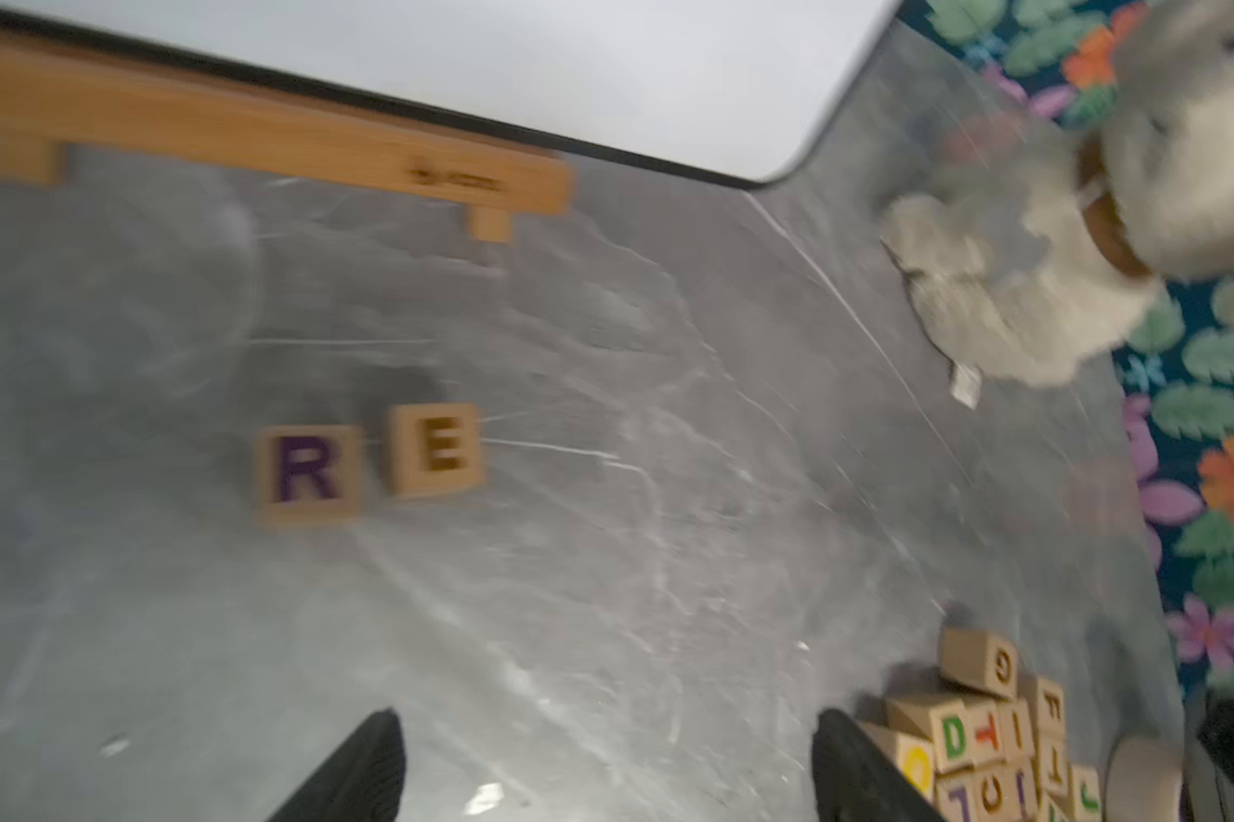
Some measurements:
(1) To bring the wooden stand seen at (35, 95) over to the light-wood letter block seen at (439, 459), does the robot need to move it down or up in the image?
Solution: down
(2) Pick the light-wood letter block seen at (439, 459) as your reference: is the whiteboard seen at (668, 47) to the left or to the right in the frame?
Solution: right
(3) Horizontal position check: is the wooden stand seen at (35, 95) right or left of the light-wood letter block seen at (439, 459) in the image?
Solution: left
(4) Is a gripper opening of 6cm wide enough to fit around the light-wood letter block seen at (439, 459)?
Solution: Yes.
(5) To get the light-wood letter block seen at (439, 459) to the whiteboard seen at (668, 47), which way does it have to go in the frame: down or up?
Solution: up
